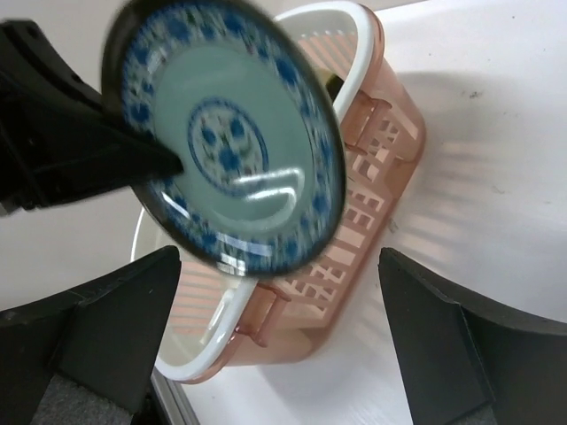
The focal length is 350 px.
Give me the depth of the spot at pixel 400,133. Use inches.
13.9
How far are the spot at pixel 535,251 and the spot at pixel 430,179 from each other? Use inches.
5.1
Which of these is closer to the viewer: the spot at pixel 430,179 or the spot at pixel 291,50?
spot at pixel 291,50
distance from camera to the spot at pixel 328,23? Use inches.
14.5
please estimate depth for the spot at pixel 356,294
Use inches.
15.8
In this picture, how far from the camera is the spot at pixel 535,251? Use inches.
11.4
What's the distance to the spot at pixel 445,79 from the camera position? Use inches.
16.4
